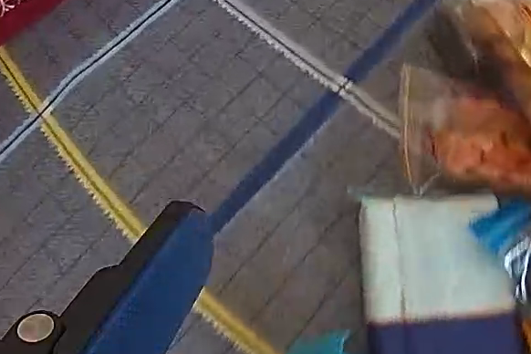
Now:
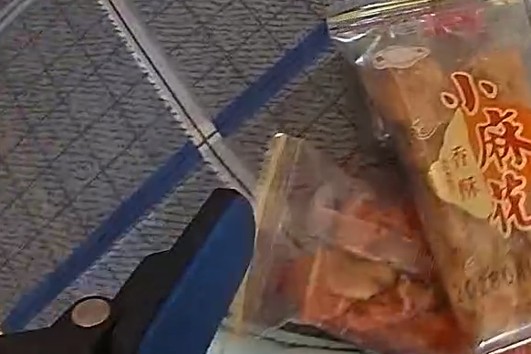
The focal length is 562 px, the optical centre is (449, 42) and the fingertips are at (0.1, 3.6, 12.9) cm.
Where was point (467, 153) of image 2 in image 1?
out of view
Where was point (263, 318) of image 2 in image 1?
[418, 182]
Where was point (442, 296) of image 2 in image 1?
out of view
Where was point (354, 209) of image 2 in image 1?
[465, 102]
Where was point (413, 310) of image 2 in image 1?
[517, 155]
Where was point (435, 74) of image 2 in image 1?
[509, 4]
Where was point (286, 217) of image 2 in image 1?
[426, 112]
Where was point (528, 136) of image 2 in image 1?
out of view
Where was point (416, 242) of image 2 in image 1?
[509, 113]
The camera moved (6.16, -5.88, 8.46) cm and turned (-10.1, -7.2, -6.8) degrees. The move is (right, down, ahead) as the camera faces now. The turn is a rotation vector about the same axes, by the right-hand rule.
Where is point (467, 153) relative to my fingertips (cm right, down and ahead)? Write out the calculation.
Match in image 1: out of view, so can't triangulate
Estimated depth ≈ 13.3 cm
Right of the camera = (x − centre x) × depth ÷ focal length = (467 − 449) × 13.3 ÷ 562 = 0.4 cm
Down from the camera = (y − centre y) × depth ÷ focal length = (153 − 42) × 13.3 ÷ 562 = 2.6 cm
From the fingertips = (right, down, depth) − fingertips = (0.4, 2.6, 13.3) − (0.1, 3.6, 12.9) = (0.3, -1.0, 0.4) cm
Between the fingers? maybe
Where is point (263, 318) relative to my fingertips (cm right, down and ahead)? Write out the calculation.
Match in image 1: (418, 182)
Lens distortion: too large to triangulate
Estimated depth ≈ 13.5 cm
Right of the camera ≈ -5.1 cm
Down from the camera ≈ 7.6 cm
From the fingertips = (right, down, depth) − fingertips = (-5.1, 7.6, 13.5) − (0.1, 3.6, 12.9) = (-5.2, 4.0, 0.6) cm
Between the fingers? no
